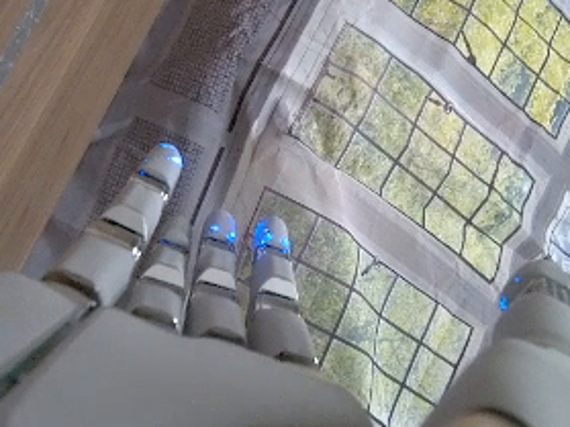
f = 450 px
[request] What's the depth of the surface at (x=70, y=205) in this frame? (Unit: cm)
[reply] Approximately 54 centimeters.
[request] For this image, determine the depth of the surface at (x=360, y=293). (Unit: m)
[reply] Looks like 0.54 meters.
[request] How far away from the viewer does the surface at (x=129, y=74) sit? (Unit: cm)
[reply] Its depth is about 57 centimeters.
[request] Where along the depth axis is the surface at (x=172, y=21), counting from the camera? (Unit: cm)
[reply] Maybe 58 centimeters.
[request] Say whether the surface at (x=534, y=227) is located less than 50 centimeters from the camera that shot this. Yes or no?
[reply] No.
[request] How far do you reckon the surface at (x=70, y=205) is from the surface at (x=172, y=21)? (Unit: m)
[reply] My estimate is 0.25 meters.
